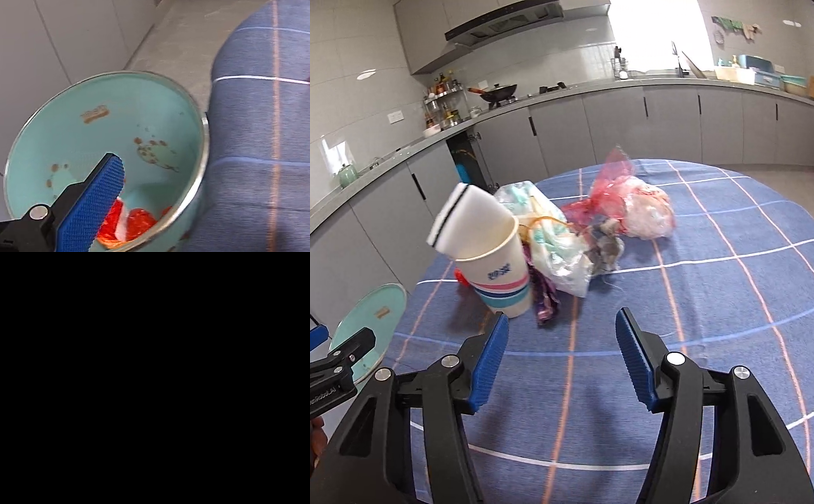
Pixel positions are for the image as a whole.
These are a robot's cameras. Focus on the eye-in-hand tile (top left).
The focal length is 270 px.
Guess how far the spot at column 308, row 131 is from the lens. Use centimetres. ~18.1 cm
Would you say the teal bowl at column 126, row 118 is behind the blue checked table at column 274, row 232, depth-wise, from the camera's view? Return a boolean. true
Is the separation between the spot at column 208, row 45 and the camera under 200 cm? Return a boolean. true
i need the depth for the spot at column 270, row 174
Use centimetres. ~16.6 cm
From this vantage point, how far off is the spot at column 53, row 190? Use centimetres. ~33.0 cm
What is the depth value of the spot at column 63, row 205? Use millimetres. ~85 mm
